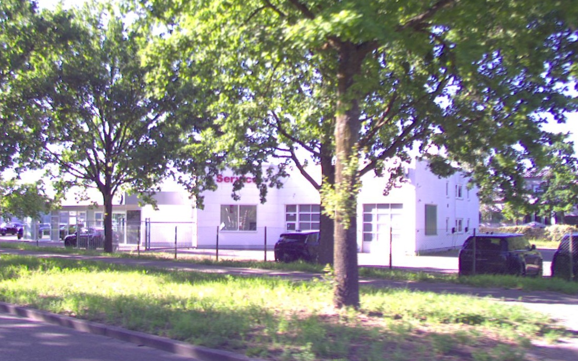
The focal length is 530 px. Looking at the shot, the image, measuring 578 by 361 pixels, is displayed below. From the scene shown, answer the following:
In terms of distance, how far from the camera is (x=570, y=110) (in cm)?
1449

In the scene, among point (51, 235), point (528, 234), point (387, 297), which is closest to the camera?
point (387, 297)

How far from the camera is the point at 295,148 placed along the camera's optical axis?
54.5 feet

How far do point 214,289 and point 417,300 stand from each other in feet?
13.1

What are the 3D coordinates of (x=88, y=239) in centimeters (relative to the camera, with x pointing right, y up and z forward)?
(-1242, -351, 3136)

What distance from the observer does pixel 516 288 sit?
11702 mm

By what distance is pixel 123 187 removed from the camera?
29509 mm

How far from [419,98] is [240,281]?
728cm

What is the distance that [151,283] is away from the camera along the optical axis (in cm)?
1168

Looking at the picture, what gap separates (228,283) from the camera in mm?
11605

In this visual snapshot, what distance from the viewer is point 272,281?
11709 mm

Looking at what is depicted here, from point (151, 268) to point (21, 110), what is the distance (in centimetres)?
698

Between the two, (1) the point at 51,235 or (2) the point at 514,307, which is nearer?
(2) the point at 514,307

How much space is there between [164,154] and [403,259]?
19.4m

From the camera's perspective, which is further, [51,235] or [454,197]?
[51,235]

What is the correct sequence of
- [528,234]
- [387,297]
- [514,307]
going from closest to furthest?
[514,307] < [387,297] < [528,234]

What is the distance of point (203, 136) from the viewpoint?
688 inches

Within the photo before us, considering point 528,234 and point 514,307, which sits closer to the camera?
point 514,307

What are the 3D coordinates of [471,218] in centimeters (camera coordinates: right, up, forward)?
(1581, -327, 4839)

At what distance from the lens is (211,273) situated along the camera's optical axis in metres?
14.4

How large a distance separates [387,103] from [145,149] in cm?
979

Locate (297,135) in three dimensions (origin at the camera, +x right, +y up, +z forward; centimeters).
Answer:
(23, 153, 1863)

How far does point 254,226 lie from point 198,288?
34.3 m
